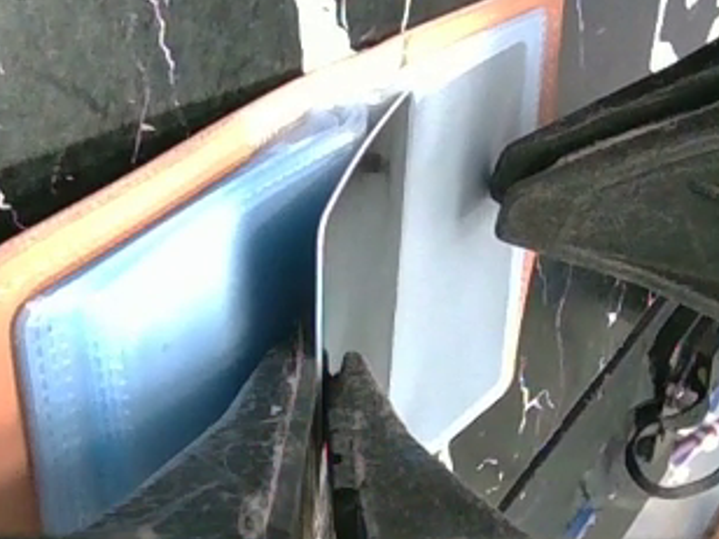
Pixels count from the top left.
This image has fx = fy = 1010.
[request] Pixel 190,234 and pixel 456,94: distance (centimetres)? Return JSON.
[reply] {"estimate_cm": 7.1}
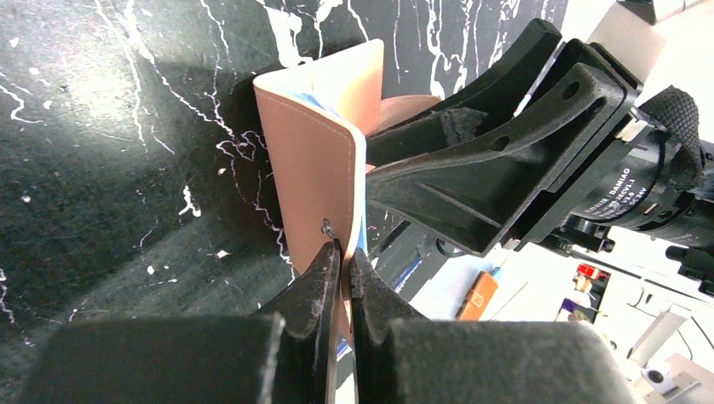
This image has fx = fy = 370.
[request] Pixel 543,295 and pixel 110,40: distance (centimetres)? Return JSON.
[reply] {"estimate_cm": 327.9}
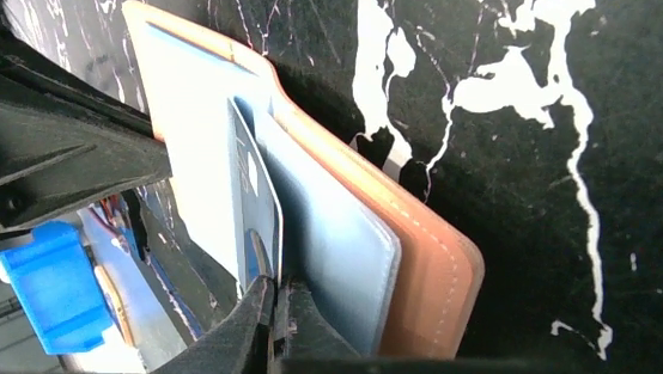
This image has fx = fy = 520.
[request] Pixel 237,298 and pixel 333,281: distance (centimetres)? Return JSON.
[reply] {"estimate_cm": 13.6}
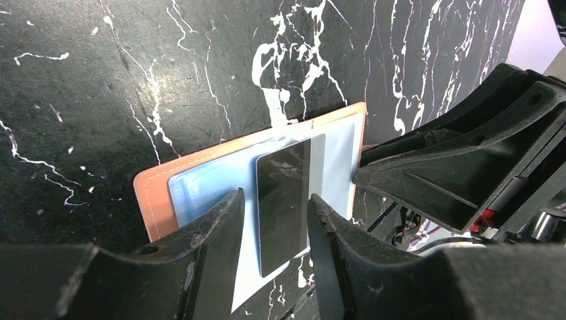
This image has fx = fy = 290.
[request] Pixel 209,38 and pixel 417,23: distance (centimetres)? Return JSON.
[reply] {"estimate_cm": 19.4}
